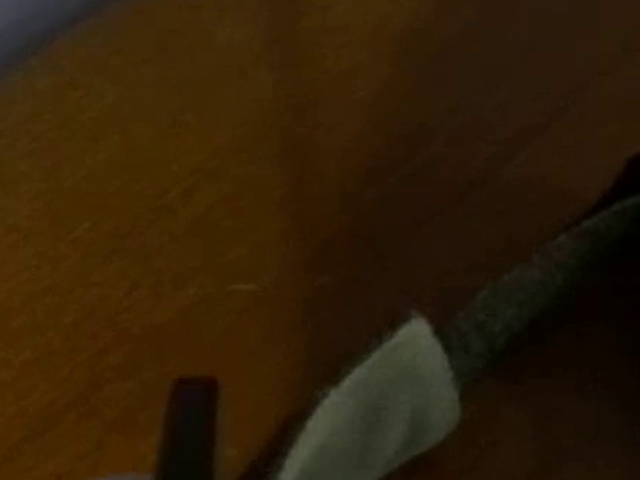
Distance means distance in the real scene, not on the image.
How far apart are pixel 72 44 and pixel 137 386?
0.425 feet

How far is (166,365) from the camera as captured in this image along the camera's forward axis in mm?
271

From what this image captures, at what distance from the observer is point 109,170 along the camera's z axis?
310mm

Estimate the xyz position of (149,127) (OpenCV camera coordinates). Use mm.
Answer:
(-51, -34, 319)

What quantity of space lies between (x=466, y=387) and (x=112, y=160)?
0.125 meters

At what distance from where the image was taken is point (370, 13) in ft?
1.103

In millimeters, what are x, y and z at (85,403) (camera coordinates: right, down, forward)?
(-60, 42, 267)

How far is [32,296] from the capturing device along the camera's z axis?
28.8 centimetres

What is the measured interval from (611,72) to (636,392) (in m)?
0.102

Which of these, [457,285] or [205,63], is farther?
[205,63]

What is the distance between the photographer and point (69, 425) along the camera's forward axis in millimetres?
264

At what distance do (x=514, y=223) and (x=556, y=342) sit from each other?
0.038 metres

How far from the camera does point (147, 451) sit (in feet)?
0.845

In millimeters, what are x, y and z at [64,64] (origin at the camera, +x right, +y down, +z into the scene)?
(-81, -55, 338)

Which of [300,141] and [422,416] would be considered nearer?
[422,416]

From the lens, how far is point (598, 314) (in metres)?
0.267

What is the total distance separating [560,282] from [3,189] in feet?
0.529

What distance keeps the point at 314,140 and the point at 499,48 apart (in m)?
0.062

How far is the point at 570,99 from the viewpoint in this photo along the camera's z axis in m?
0.308

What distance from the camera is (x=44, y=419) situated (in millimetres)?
266

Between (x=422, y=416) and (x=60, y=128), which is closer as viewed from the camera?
(x=422, y=416)
